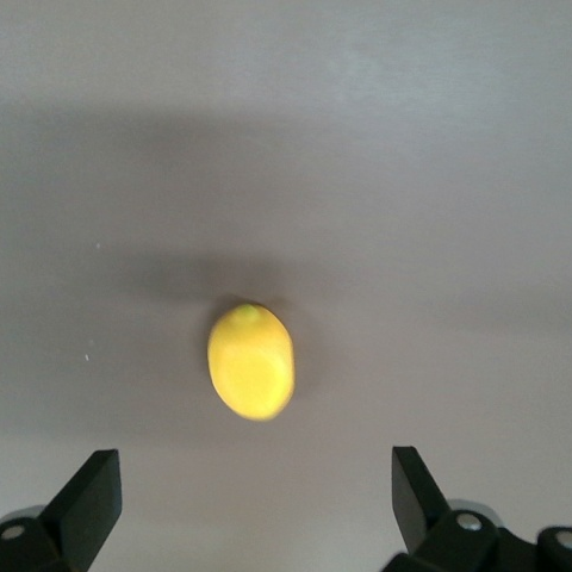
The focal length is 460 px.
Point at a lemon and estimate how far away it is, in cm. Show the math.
Position in the image: (250, 352)
Edges: (250, 304), (250, 418)
Apparent size = 418 − 304 = 114 px
Physical size ≈ 8.6 cm
Distance = focal length × physical size / apparent size = 460 × 8.6 / 114 = 34.7 cm
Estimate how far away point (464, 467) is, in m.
0.415
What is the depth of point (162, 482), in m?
0.425
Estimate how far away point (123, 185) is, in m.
0.326
